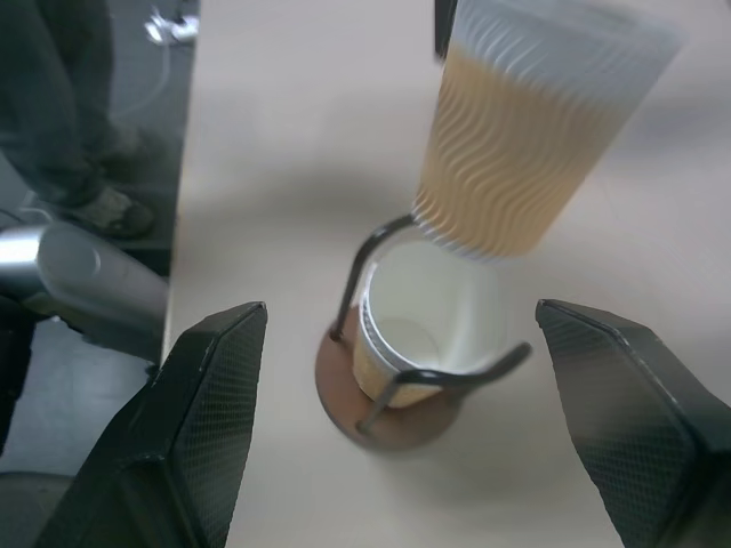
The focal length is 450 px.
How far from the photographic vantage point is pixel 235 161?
14.83 inches

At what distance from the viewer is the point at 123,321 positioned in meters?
0.464

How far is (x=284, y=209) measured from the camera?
1.183 feet

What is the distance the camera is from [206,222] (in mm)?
344

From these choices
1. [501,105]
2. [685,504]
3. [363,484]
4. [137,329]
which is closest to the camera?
[685,504]

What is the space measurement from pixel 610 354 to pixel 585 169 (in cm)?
9.3

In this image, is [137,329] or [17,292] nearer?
[17,292]

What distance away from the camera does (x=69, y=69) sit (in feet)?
2.858

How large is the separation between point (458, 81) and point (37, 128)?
37.40 inches

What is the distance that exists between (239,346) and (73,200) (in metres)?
1.144

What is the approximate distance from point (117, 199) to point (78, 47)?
38.4 cm

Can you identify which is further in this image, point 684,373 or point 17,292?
point 17,292

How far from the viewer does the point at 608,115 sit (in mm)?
128

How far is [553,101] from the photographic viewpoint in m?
0.125

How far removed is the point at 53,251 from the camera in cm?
38.5

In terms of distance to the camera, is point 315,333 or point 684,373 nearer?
point 684,373

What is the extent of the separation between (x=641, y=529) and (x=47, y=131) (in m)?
1.042

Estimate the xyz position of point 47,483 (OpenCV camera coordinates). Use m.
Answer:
(-0.249, 0.168, 0.355)

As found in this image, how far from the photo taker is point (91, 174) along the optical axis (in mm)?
1016

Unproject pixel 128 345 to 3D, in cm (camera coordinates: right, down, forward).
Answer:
(-26.6, 8.3, 51.5)

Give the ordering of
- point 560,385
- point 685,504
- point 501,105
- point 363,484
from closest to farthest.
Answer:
point 685,504 → point 560,385 → point 501,105 → point 363,484

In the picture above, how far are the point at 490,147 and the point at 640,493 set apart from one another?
0.105m

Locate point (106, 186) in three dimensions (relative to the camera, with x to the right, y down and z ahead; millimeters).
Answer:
(-627, -216, 1107)
